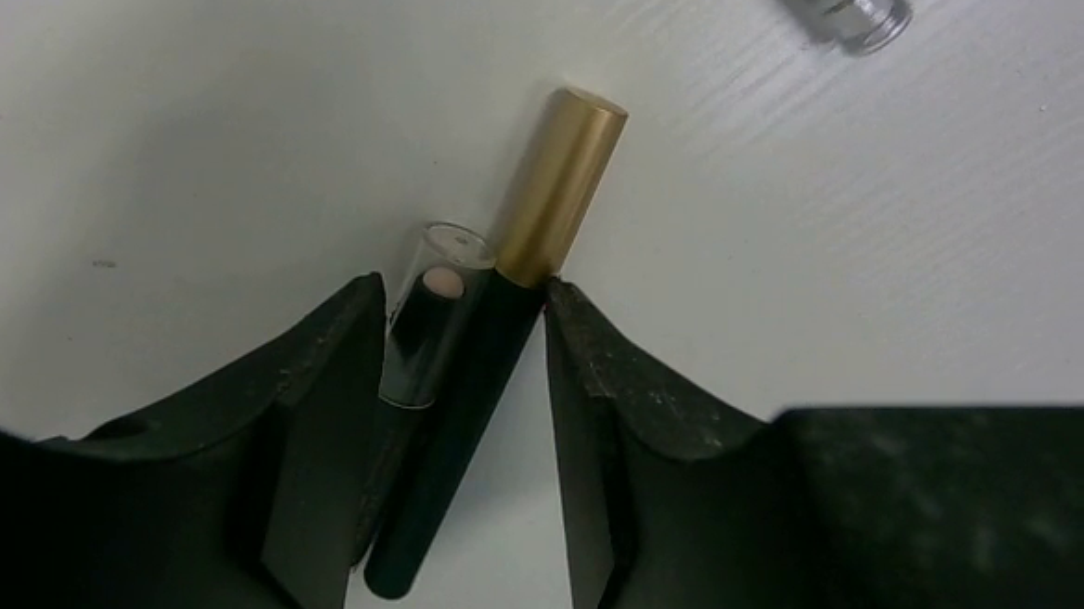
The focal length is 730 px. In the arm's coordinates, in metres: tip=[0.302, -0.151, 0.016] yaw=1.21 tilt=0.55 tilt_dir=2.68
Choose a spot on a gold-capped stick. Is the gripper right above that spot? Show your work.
Gold-capped stick: pixel (494, 366)
Where the gripper would land: (464, 290)
Error right in the image: about 0.005 m
Error up in the image: about -0.016 m
Image right, in the arm's axes = (cos(yaw), sin(yaw)) = (cos(1.21), sin(1.21)) = (0.353, 0.936)
Image up, in the arm's axes = (-sin(yaw), cos(yaw)) = (-0.936, 0.353)
Move = error right * image right + error up * image up = 0.005 * (0.353, 0.936) + (-0.016) * (-0.936, 0.353) = (0.017, -0.001) m
Target = tip + move = (0.302, -0.151) + (0.017, -0.001) = (0.319, -0.152) m
Distance to move = sqrt(0.017^2 + (-0.001)^2) = 0.017 m
Lined up (within 0.02 m)? 0.017 < 0.02, so yes
